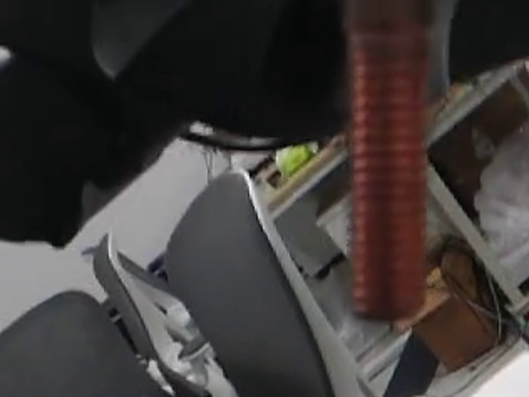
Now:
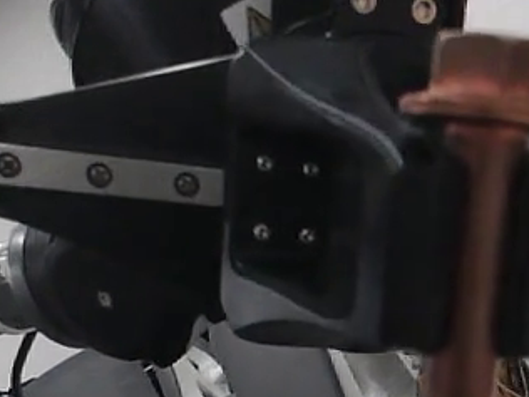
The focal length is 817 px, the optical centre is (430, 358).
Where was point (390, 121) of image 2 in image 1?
moved
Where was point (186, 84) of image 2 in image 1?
moved
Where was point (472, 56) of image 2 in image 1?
moved
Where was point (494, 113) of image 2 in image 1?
moved
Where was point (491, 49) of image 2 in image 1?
moved
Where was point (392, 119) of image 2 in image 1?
moved
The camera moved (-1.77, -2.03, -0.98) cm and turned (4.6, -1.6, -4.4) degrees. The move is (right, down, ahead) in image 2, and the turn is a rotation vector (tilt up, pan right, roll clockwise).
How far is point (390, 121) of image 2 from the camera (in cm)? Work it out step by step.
Match in image 1: it moved, so can't triangulate
Depth ≈ 9.1 cm
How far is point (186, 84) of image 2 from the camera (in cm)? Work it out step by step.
Match in image 1: it moved, so can't triangulate
Depth ≈ 15.1 cm
